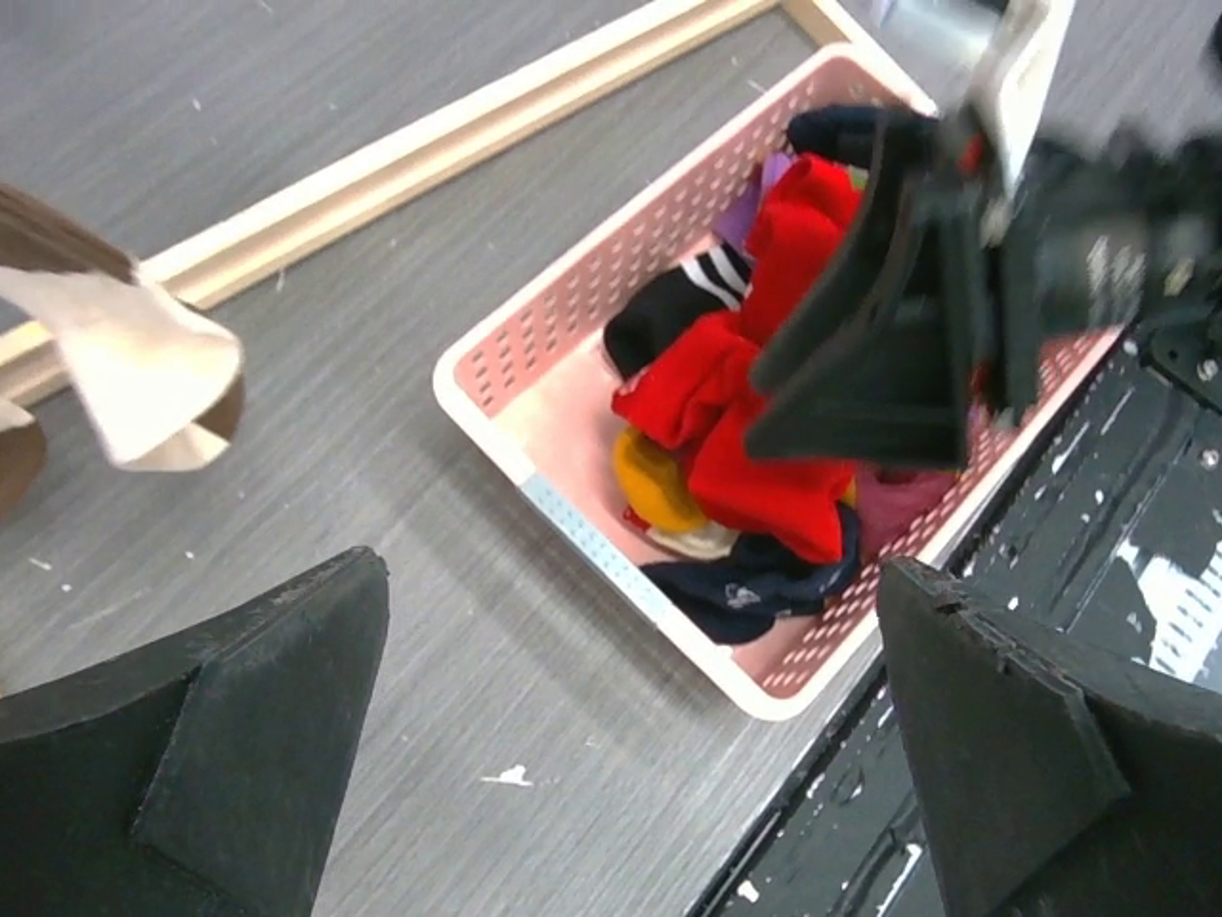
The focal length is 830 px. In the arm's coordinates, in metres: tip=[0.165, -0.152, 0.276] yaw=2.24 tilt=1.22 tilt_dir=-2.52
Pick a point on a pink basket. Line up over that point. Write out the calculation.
Pink basket: at (527, 381)
Going straight down, the gripper lands at: (577, 685)
Offset right in the image: about -0.029 m
Offset up in the image: about 0.152 m
Image right, in the arm's axes = (cos(yaw), sin(yaw)) = (cos(2.24), sin(2.24)) = (-0.620, 0.784)
Image up, in the arm's axes = (-sin(yaw), cos(yaw)) = (-0.784, -0.620)
Move = offset right * image right + offset up * image up = -0.029 * (-0.620, 0.784) + 0.152 * (-0.784, -0.620) = (-0.101, -0.117) m
Target = tip + move = (0.165, -0.152) + (-0.101, -0.117) = (0.064, -0.269) m
Length of the move = sqrt((-0.101)^2 + (-0.117)^2) = 0.155 m
Lined up before moving (within 0.02 m)? 0.155 >= 0.02, so no
